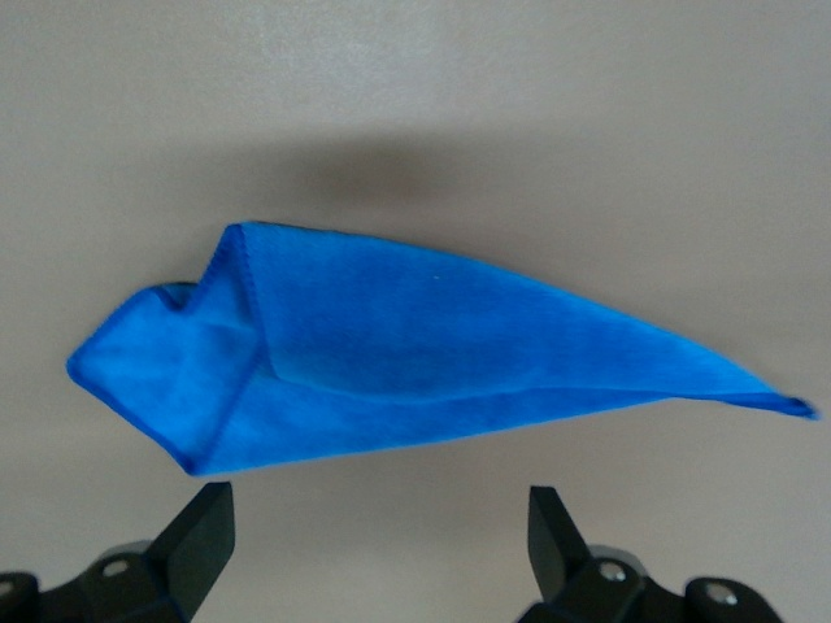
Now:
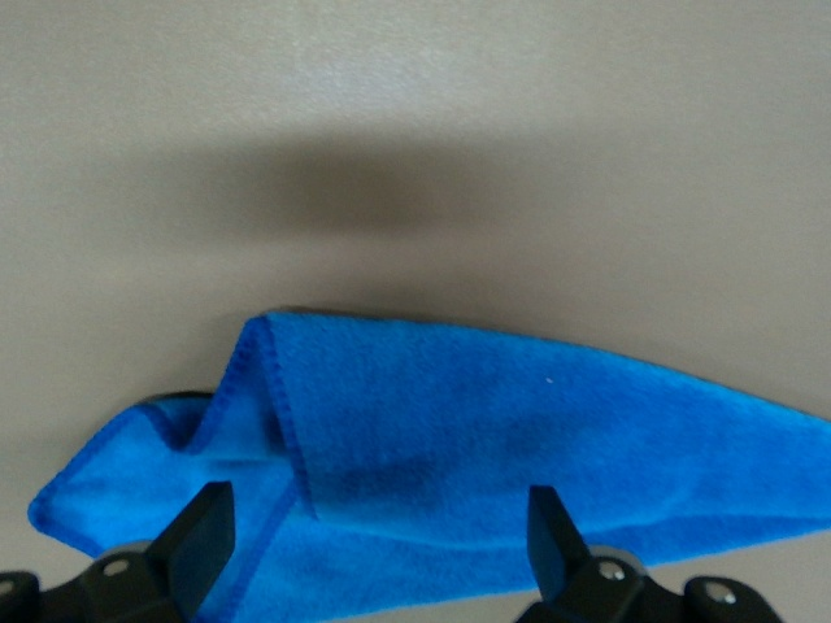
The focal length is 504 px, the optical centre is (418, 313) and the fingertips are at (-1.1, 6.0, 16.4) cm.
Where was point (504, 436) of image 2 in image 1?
[405, 316]
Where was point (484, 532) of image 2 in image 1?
[392, 387]
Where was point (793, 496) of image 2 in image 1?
[616, 373]
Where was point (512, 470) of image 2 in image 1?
[411, 342]
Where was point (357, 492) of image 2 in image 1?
[299, 345]
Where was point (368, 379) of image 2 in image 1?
[308, 267]
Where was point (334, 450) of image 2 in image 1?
[283, 314]
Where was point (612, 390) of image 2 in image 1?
[481, 286]
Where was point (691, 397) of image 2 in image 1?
[537, 295]
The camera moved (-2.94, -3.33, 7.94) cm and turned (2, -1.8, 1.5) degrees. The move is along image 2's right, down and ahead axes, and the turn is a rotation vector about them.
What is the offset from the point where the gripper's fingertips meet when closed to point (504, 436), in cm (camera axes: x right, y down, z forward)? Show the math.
In image 1: (405, 316)
Lens distortion: small
With the camera's turn undone = (405, 316) rotated by (-2, 1.8, -1.5) degrees = (421, 334)
Shift in y = 334 - 436 = -102 px
Pixels from centre = 334 - 313 = 21 px
Depth = (focal length * move down - pixels from centre * move ahead) / shift = (504 * (-3.33) - 21 * 7.94) / (-102) = (-1678.32 - 166.74) / (-102) = -1845.06 / (-102) = 18.1 cm
Right of the camera = (x - centre x) * depth / focal length = (504 - 418) * 18.1 / 504 = 3.1 cm
Down from the camera = (y - centre y) * depth / focal length = (436 - 313) * 18.1 / 504 = 4.4 cm
Offset = (right, down, depth) - fingertips = (3.1, 4.4, 18.1) - (-1.1, 6.0, 16.4) = (4.2, -1.6, 1.7) cm
Between the fingers? no
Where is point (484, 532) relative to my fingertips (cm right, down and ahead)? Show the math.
In image 1: (392, 387)
Lens distortion: small
With the camera's turn undone = (392, 387) rotated by (-2, 1.8, -1.5) degrees = (410, 405)
Shift in y = 405 - 532 = -127 px
Pixels from centre = 405 - 313 = 92 px
Depth = (focal length * move down - pixels from centre * move ahead) / shift = (504 * (-3.33) - 92 * 7.94) / (-127) = (-1678.32 - 730.48) / (-127) = -2408.8 / (-127) = 19.0 cm
Right of the camera = (x - centre x) * depth / focal length = (484 - 418) * 19.0 / 504 = 2.5 cm
Down from the camera = (y - centre y) * depth / focal length = (532 - 313) * 19.0 / 504 = 8.3 cm
Offset = (right, down, depth) - fingertips = (2.5, 8.3, 19.0) - (-1.1, 6.0, 16.4) = (3.6, 2.3, 2.6) cm
Between the fingers? no
